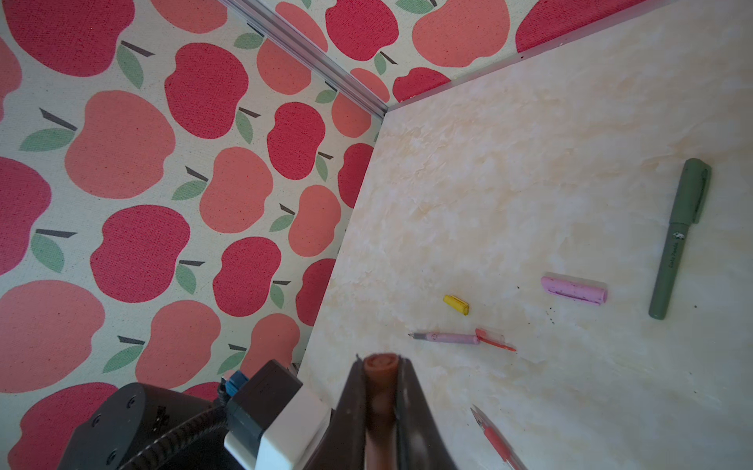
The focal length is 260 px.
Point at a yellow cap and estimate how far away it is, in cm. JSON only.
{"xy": [456, 304], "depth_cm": 37.5}
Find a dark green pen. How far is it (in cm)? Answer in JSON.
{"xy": [677, 240], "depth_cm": 22.9}
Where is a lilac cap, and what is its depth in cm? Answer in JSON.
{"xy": [575, 290], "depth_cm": 27.3}
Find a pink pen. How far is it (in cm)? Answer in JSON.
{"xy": [446, 338], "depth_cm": 37.3}
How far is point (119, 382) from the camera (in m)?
0.525
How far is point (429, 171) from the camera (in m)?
0.525
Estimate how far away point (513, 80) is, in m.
0.434
